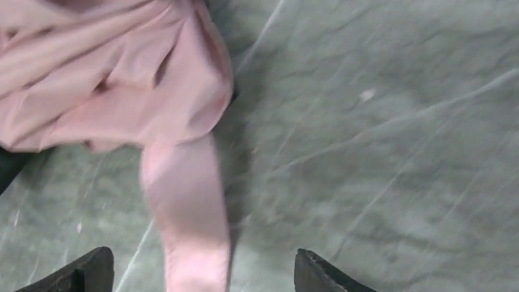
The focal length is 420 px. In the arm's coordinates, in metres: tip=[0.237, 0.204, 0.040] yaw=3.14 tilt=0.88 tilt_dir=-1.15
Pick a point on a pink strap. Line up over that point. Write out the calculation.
Pink strap: pixel (182, 184)
Going straight down, the gripper lands at: (241, 243)
Error right in the image ≈ -0.016 m
Error up in the image ≈ 0.026 m
Image right, in the arm's axes = (cos(yaw), sin(yaw)) = (cos(3.14), sin(3.14)) = (-1.000, 0.002)
Image up, in the arm's axes = (-sin(yaw), cos(yaw)) = (-0.002, -1.000)
Move = error right · image right + error up · image up = -0.016 · (-1.000, 0.002) + 0.026 · (-0.002, -1.000) = (0.016, -0.026) m
New position = tip + move = (0.237, 0.204) + (0.016, -0.026) = (0.253, 0.178) m
Distance to move = √(0.016² + (-0.026)²) = 0.031 m
Lined up to begin with (within 0.02 m)? 0.031 ≥ 0.02, so no
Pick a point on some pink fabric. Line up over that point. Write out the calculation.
Pink fabric: pixel (50, 63)
Going straight down, the gripper lands at: (241, 243)
Error right in the image ≈ -0.069 m
Error up in the image ≈ 0.076 m
Image right, in the arm's axes = (cos(yaw), sin(yaw)) = (cos(3.14), sin(3.14)) = (-1.000, 0.002)
Image up, in the arm's axes = (-sin(yaw), cos(yaw)) = (-0.002, -1.000)
Move = error right · image right + error up · image up = -0.069 · (-1.000, 0.002) + 0.076 · (-0.002, -1.000) = (0.069, -0.076) m
New position = tip + move = (0.237, 0.204) + (0.069, -0.076) = (0.306, 0.128) m
Distance to move = √(0.069² + (-0.076)²) = 0.103 m
Lined up to begin with (within 0.02 m)? 0.103 ≥ 0.02, so no
